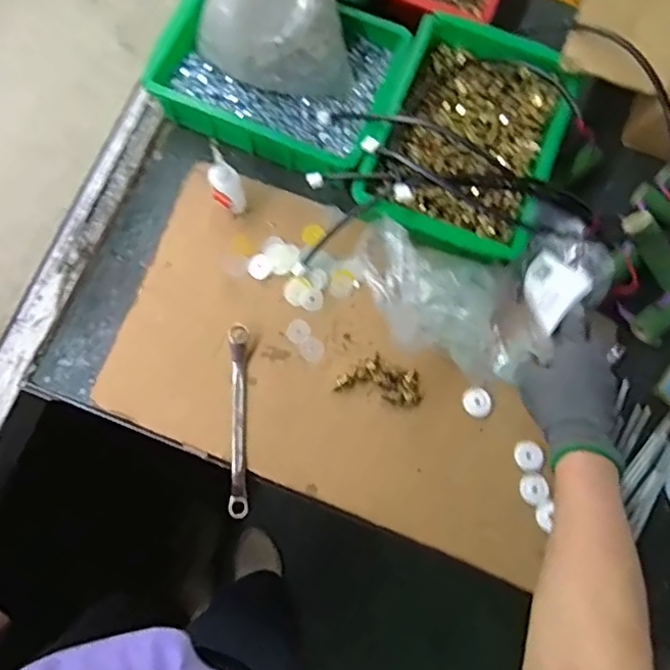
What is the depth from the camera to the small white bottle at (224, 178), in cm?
62.1
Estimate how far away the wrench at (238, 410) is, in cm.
60.7
